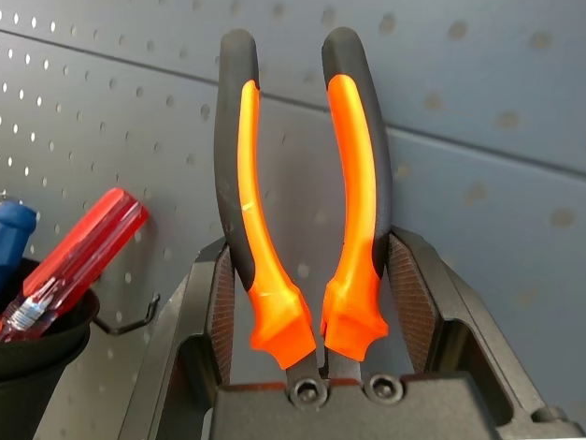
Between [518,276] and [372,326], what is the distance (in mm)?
59

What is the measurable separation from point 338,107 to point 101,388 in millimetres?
250

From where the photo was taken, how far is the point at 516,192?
13.4 centimetres

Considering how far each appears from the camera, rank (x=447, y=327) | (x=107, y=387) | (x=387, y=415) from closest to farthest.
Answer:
1. (x=387, y=415)
2. (x=447, y=327)
3. (x=107, y=387)

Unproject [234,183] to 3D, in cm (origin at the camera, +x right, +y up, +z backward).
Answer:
(-2.0, 1.2, -12.4)

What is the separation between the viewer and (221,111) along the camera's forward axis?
0.13 metres

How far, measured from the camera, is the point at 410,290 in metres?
0.11

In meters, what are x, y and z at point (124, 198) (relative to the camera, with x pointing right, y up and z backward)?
(-0.091, 0.012, -0.197)

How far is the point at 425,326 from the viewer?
9.8cm

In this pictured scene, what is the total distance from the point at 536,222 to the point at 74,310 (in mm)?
221

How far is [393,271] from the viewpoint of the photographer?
0.415 feet

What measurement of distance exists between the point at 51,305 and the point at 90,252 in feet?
0.11

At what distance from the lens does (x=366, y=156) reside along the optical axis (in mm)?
125

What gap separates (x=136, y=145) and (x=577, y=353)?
247 mm

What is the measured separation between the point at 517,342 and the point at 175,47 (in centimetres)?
22.9

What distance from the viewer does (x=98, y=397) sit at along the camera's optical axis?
10.01 inches

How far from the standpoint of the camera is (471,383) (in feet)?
0.23

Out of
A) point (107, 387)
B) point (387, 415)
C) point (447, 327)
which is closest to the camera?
point (387, 415)

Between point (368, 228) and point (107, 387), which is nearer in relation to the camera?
point (368, 228)

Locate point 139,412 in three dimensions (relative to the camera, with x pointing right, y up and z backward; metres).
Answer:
(-0.031, -0.039, -0.073)

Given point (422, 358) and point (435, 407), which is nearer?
point (435, 407)

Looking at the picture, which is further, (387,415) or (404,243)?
(404,243)

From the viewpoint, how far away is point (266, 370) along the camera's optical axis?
0.607ft
